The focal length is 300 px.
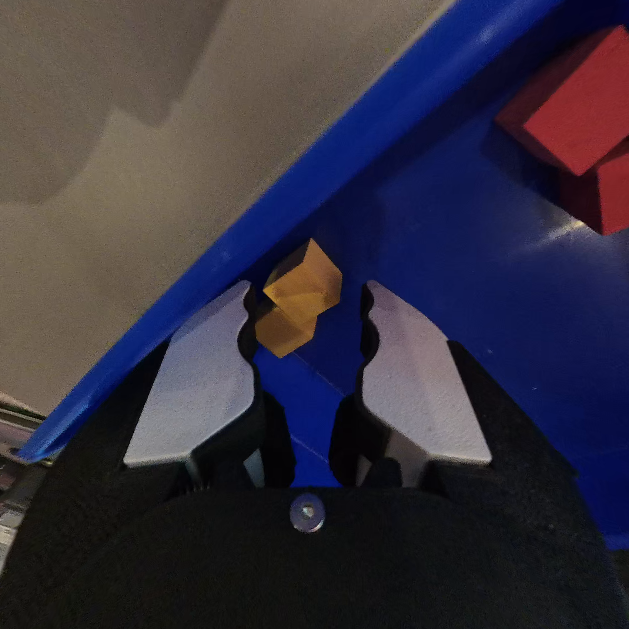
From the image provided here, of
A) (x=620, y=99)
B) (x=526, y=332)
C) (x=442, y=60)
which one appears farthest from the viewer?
(x=526, y=332)

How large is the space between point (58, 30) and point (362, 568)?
0.608 feet

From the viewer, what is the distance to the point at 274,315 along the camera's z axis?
0.14 metres

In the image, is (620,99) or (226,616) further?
(620,99)

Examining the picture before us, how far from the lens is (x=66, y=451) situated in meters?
0.06

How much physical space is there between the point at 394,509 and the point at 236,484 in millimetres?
29

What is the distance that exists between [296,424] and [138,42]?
18.2cm

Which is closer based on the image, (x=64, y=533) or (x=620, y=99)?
(x=64, y=533)

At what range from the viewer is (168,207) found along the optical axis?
14.4cm

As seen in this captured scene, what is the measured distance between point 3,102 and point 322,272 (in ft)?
0.51

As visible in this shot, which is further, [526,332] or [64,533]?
[526,332]

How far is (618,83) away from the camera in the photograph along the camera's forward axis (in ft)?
0.25

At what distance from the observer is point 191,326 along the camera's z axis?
9.8 cm

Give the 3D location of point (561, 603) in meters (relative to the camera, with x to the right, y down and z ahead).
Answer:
(0.033, 0.039, 0.042)

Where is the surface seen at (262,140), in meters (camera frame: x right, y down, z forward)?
(-0.022, -0.072, 0.121)

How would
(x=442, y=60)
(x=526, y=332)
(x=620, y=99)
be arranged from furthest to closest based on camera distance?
(x=526, y=332) > (x=620, y=99) > (x=442, y=60)

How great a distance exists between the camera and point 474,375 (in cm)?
8.1

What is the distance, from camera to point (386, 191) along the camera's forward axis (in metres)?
0.12

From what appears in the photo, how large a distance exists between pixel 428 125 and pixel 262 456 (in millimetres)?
142

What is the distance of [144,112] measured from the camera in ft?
0.39

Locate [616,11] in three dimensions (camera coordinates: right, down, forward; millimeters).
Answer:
(88, -88, 86)

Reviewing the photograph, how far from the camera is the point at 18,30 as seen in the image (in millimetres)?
108

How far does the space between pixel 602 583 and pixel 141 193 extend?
187mm
